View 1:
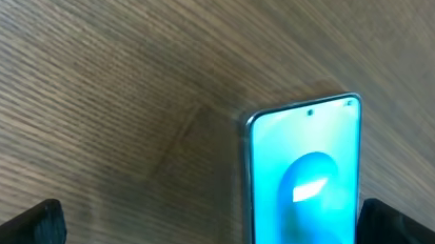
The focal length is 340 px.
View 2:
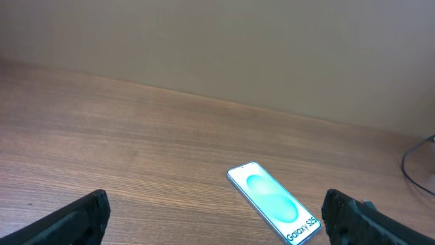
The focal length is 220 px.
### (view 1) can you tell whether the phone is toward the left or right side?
right

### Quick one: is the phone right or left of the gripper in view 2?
right

